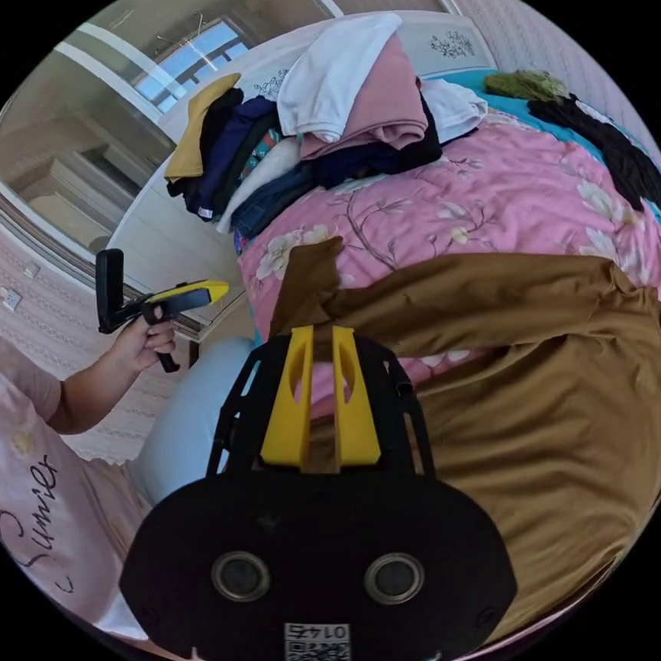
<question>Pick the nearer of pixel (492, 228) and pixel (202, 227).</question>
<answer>Pixel (492, 228)</answer>
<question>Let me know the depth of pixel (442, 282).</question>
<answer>~8.9 inches</answer>
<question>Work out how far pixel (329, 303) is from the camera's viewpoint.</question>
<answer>~11.3 inches</answer>
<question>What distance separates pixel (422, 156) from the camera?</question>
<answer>~11.8 inches</answer>
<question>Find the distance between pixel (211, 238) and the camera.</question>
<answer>~45.5 inches</answer>
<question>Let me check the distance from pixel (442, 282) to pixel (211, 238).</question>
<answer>~54.7 inches</answer>
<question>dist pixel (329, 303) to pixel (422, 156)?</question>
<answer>~13.3 inches</answer>
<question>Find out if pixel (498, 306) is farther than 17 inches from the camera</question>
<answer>No</answer>
